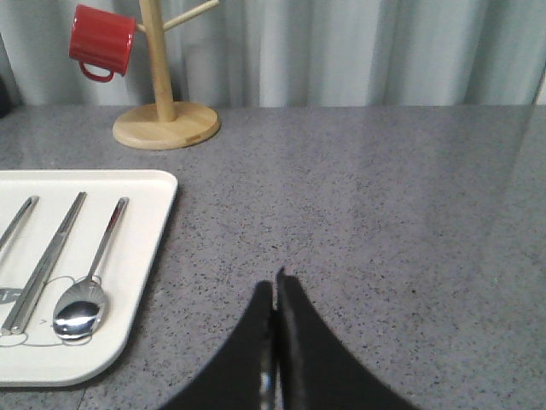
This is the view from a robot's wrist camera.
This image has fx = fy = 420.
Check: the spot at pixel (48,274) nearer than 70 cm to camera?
Yes.
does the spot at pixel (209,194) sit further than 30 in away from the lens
No.
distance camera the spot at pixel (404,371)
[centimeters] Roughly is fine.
28 cm.
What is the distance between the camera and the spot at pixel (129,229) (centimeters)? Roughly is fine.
41 cm.
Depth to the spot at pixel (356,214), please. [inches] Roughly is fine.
17 in.
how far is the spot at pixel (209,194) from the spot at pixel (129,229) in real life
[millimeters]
95 mm.
